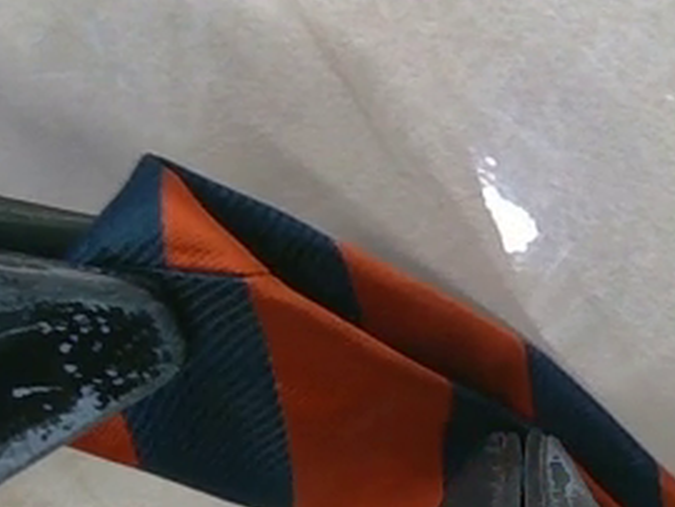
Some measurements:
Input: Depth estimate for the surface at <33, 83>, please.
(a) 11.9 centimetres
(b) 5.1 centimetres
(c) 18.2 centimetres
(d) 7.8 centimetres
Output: c
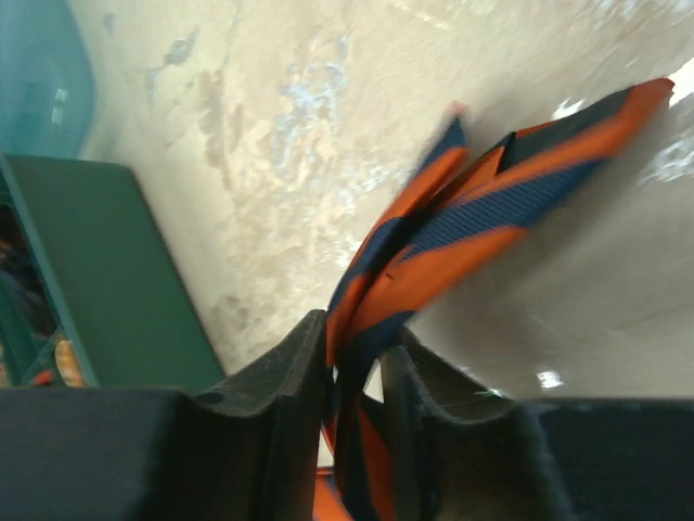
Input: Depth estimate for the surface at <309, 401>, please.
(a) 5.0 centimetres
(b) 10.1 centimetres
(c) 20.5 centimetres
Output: b
